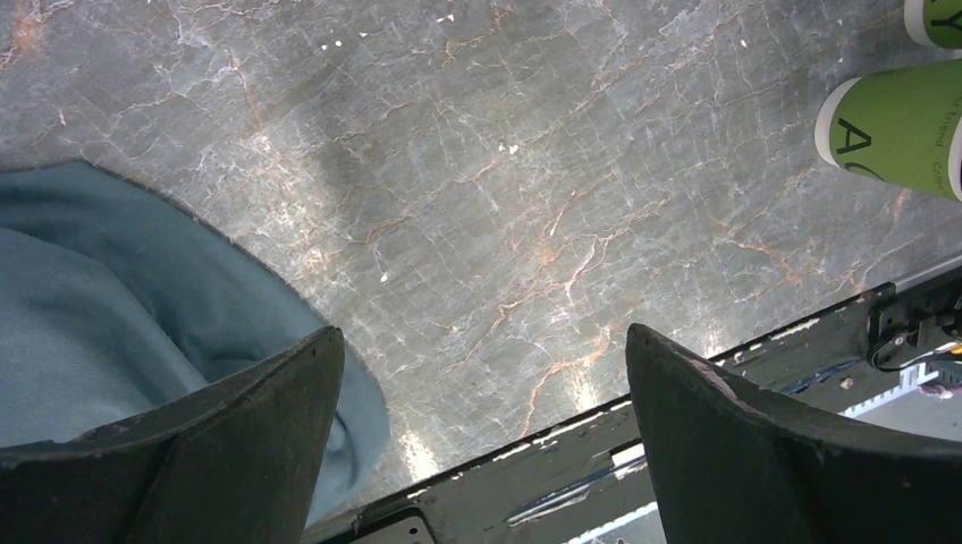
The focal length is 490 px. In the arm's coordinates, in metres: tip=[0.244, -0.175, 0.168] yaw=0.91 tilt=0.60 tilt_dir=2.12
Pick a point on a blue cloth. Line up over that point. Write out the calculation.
Blue cloth: at (98, 312)
Where the gripper would land: (421, 223)
Gap right in the image ≈ -0.140 m
Gap up in the image ≈ -0.010 m
Image right, in the arm's axes = (cos(yaw), sin(yaw)) = (cos(0.91), sin(0.91)) = (0.614, 0.790)
Image up, in the arm's axes = (-sin(yaw), cos(yaw)) = (-0.790, 0.614)
Move = gap right × image right + gap up × image up = -0.140 × (0.614, 0.790) + (-0.010) × (-0.790, 0.614) = (-0.078, -0.117) m
New position = tip + move = (0.244, -0.175) + (-0.078, -0.117) = (0.166, -0.292) m
Distance to move = √((-0.078)² + (-0.117)²) = 0.141 m
Lined up before moving (within 0.02 m)? 0.141 ≥ 0.02, so no
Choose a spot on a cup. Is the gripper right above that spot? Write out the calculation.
Cup: at (886, 124)
Where the gripper would land: (421, 223)
Gap right in the image ≈ 0.273 m
Gap up in the image ≈ 0.056 m
Image right, in the arm's axes = (cos(yaw), sin(yaw)) = (cos(0.91), sin(0.91)) = (0.614, 0.790)
Image up, in the arm's axes = (-sin(yaw), cos(yaw)) = (-0.790, 0.614)
Move = gap right × image right + gap up × image up = 0.273 × (0.614, 0.790) + 0.056 × (-0.790, 0.614) = (0.123, 0.250) m
New position = tip + move = (0.244, -0.175) + (0.123, 0.250) = (0.367, 0.075) m
Distance to move = √(0.123² + 0.250²) = 0.279 m
Lined up (within 0.02 m)? 0.279 ≥ 0.02, so no
